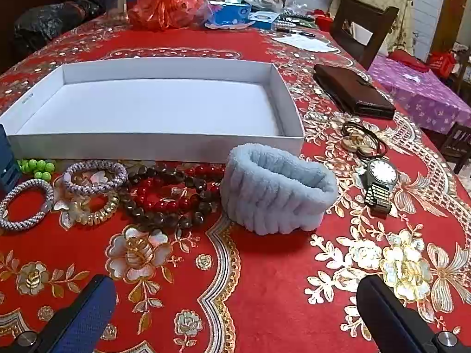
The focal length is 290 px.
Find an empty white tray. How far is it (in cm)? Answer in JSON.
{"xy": [155, 147], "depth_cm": 24.1}
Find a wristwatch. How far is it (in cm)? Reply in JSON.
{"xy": [379, 179], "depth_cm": 24.6}
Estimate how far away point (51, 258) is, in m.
0.171
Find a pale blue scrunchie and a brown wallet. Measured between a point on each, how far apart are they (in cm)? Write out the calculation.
Pale blue scrunchie: pixel (278, 191), depth: about 17.8 cm
Brown wallet: pixel (352, 92), depth: about 38.2 cm
Gap across the image: about 21.5 cm
Depth gap = 38.2 - 17.8 = 20.4 cm
Distance = sqrt(gap across the image^2 + depth gap^2) = sqrt(21.5^2 + 20.4^2) = 29.6 cm
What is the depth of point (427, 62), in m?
2.462
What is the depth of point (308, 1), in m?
2.276
